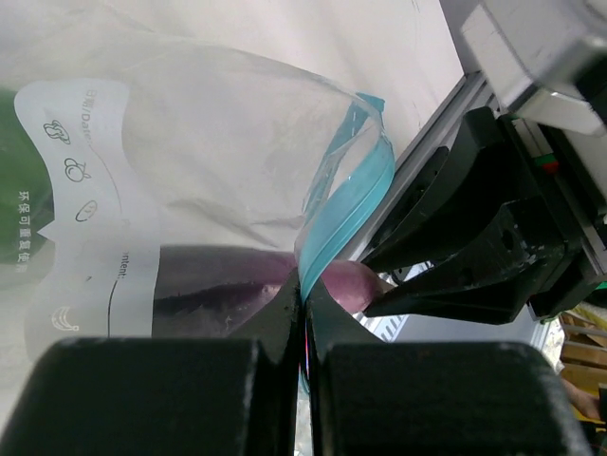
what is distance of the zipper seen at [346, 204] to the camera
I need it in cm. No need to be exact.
12 cm
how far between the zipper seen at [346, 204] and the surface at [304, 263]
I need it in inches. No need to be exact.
1 in
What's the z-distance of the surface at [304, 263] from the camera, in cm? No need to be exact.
12 cm
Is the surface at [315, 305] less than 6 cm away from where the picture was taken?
no
